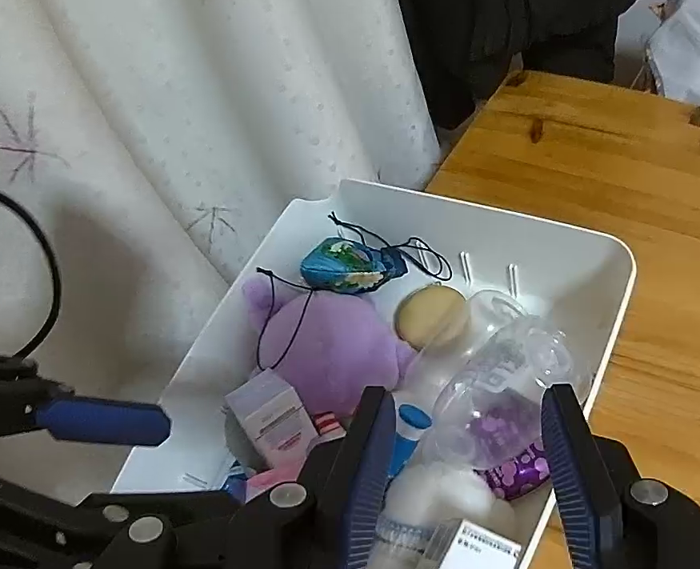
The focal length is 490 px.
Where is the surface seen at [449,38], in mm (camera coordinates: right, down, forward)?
(91, -251, 456)

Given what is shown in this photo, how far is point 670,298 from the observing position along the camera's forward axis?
30.8cm

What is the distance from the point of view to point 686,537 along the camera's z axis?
0.058 meters

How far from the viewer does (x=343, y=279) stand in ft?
1.154

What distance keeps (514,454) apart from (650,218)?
0.231 meters

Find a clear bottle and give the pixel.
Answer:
[503, 372]

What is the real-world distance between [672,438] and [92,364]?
38.1 centimetres

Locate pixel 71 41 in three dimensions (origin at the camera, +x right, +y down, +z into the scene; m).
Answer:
(-0.169, -0.132, 0.229)

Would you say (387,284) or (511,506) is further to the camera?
(387,284)

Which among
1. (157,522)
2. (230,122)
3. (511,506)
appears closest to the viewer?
(157,522)

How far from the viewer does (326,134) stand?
1.185 feet

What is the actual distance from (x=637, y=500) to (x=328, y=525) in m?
0.053

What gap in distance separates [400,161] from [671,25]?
521 mm

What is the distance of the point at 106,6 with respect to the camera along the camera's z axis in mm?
234

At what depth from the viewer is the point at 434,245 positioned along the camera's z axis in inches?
14.24

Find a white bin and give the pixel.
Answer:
(611, 300)

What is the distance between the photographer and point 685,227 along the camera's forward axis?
334 millimetres

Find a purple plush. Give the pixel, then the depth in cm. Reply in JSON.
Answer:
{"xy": [327, 340], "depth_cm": 32.6}

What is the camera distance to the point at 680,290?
30.8 cm

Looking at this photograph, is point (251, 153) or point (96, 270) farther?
point (251, 153)
